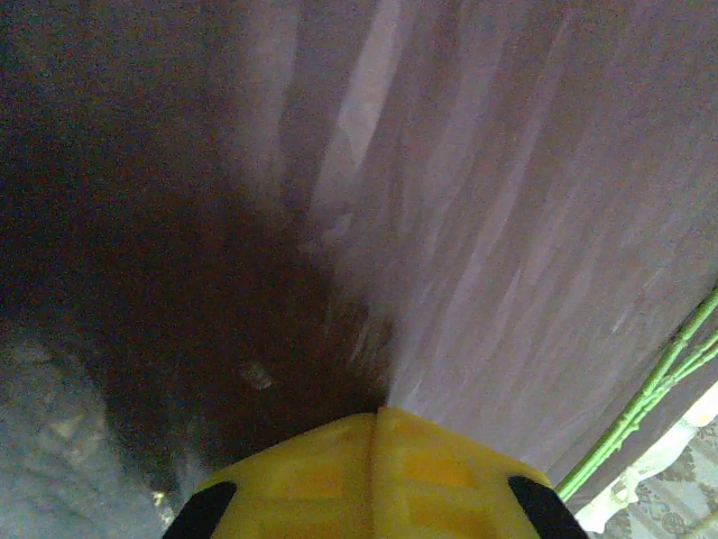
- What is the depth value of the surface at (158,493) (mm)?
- approx. 72 mm
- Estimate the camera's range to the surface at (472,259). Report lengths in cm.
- approx. 8.5 cm
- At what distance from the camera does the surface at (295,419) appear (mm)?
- approx. 82 mm
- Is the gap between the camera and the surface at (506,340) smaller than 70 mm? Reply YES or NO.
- NO
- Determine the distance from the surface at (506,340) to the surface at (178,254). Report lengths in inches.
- approx. 3.5 in
